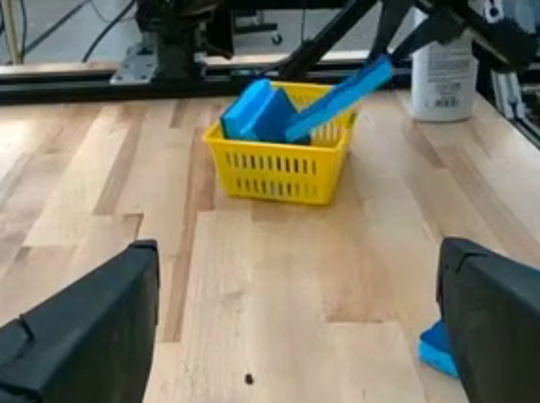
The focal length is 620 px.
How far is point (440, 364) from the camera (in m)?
0.33
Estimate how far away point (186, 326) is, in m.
0.38
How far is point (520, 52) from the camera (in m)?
0.49
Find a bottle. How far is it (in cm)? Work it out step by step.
Pixel: (444, 63)
Endpoints: (411, 75), (473, 78)
Span in the image = sqrt((473 - 411)^2 + (78 - 75)^2) = 62 px
Physical span ≈ 6.5 cm
Depth = focal length * physical span / span in the image = 620 * 6.5 / 62 = 65.0 cm
